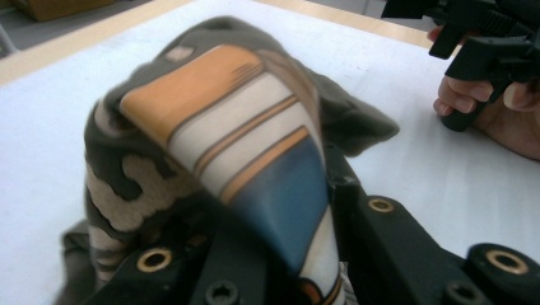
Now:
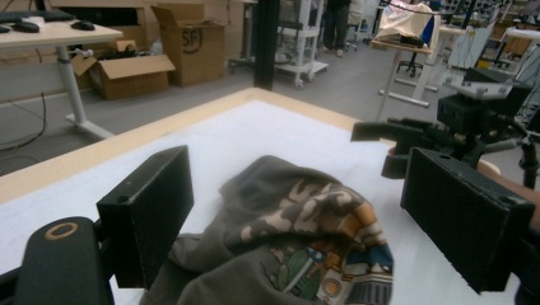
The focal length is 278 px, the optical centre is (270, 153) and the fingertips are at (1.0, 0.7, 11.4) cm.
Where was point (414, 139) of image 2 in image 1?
[477, 16]
